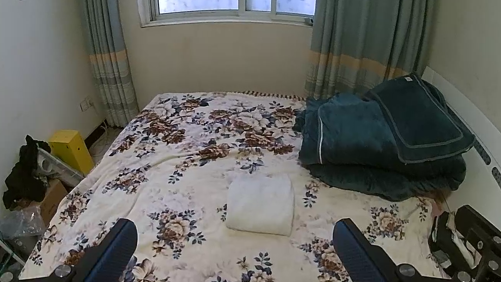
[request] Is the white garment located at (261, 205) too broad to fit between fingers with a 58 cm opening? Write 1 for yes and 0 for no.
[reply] 0
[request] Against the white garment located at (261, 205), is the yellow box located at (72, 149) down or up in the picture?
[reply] up
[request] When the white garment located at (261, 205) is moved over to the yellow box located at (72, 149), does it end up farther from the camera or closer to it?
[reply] farther
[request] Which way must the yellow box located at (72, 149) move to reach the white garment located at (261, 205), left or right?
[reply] right
